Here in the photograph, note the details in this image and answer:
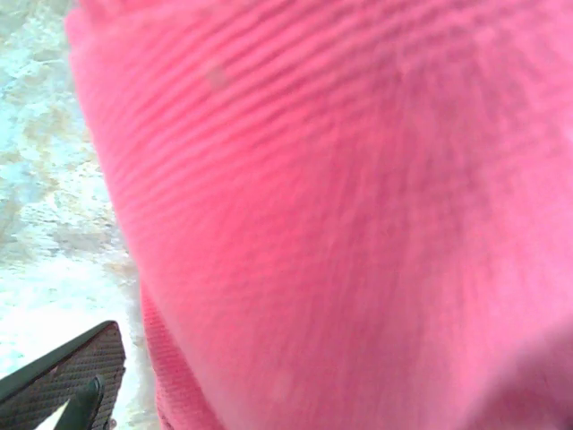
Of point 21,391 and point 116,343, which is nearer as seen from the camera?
point 21,391

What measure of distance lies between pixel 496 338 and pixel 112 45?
0.118 metres

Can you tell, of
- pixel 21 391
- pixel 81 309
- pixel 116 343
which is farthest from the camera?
pixel 81 309

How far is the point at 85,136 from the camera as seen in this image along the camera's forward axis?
10.5 centimetres

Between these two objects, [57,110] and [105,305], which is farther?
[105,305]

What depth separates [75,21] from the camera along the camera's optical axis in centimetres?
9.5

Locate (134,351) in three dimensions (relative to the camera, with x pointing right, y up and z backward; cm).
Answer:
(-5.7, -5.1, -13.2)

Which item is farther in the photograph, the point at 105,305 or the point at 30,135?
the point at 105,305

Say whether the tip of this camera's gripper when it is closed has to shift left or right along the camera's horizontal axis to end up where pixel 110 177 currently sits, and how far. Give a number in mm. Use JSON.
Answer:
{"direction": "left", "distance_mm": 54}

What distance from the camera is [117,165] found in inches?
3.97

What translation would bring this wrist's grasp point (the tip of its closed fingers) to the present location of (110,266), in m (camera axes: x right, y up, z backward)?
(-0.061, 0.017, -0.024)

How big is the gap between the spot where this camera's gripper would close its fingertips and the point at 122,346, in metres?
0.047

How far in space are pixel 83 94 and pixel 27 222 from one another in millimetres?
41

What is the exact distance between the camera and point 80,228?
11.1 cm

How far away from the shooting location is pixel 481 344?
75 millimetres

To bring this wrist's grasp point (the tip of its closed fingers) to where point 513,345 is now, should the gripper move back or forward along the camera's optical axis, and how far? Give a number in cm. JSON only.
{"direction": "back", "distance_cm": 2.2}

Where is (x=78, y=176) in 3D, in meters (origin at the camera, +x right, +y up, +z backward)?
(-0.063, 0.013, -0.107)

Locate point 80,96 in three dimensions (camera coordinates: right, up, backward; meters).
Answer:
(-0.059, 0.035, -0.101)

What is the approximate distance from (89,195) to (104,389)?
0.188ft

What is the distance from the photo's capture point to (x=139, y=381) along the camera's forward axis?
13.7 centimetres

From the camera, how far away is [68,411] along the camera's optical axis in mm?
82

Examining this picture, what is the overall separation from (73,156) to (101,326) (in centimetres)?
5.2

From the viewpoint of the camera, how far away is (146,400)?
0.141m

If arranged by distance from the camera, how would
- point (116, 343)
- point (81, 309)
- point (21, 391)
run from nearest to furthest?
point (21, 391) < point (116, 343) < point (81, 309)

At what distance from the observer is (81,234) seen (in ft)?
0.366

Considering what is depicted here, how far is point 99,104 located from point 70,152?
0.060 feet
